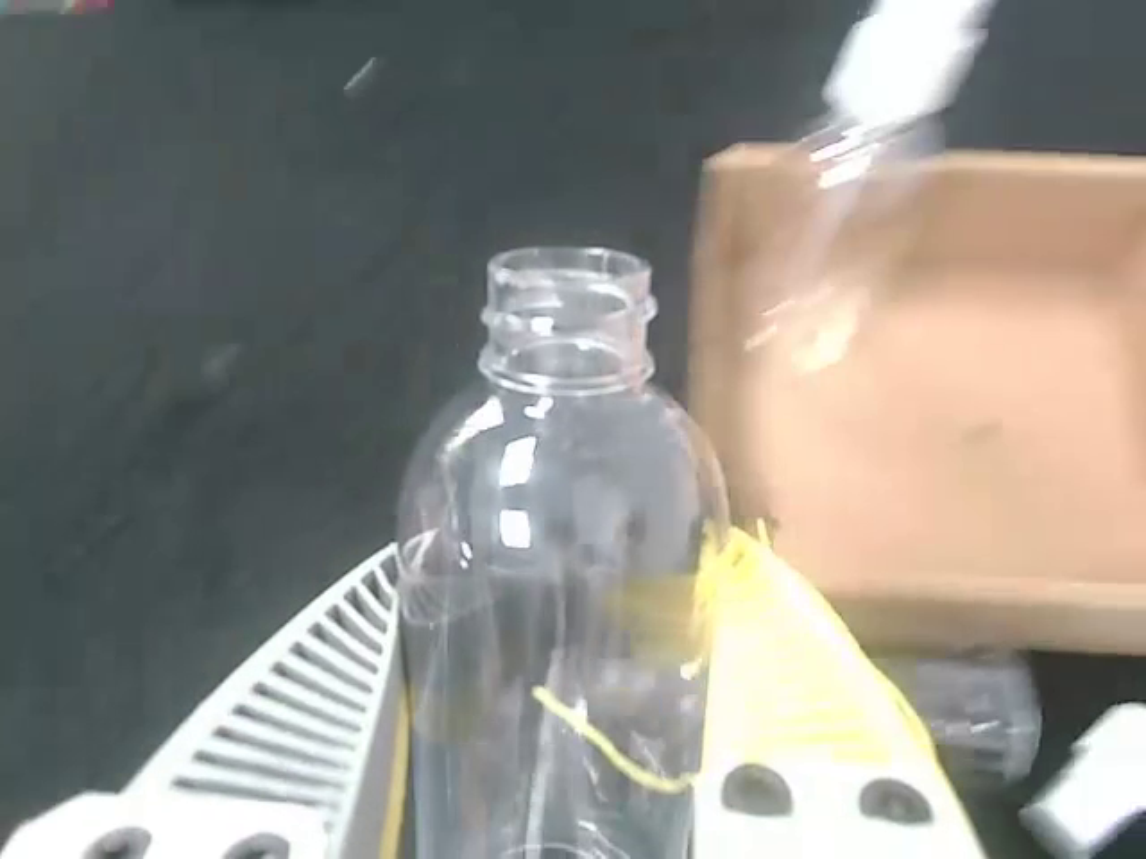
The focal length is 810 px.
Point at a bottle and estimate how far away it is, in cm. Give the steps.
Position in the image: (563, 484)
Opposite edges: (400, 552), (699, 552)
Span in pixels = 699 − 400 = 299 px
Physical span ≈ 3.9 cm
Depth = focal length × physical span / span in pixels = 810 × 3.9 / 299 = 10.6 cm
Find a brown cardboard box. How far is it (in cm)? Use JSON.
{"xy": [949, 478], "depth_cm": 29.2}
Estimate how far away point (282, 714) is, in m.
0.088
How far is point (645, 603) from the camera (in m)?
0.099
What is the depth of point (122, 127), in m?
0.406
